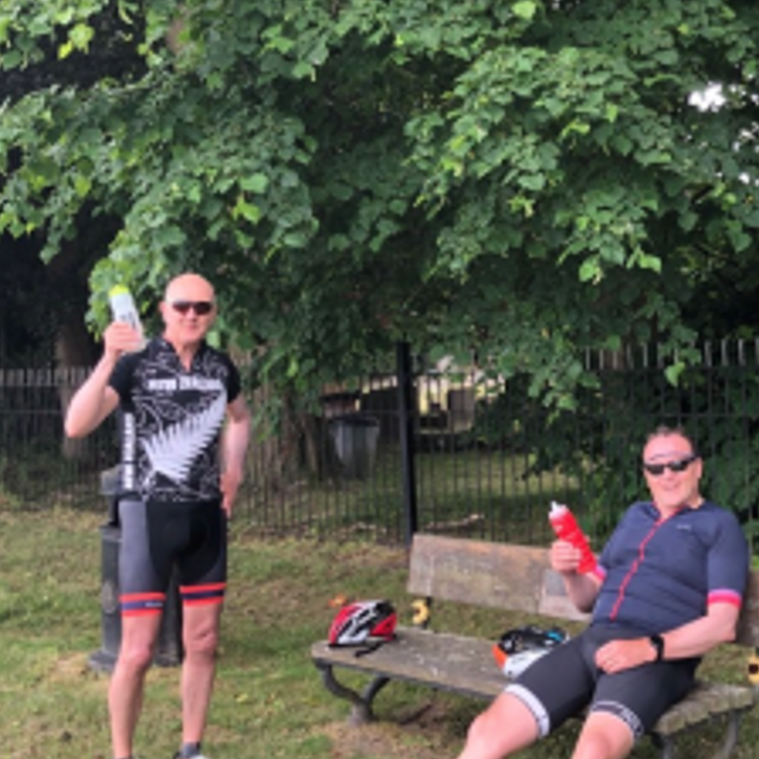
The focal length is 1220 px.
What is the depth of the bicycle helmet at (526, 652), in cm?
450.0
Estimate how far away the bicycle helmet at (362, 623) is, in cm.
511.7
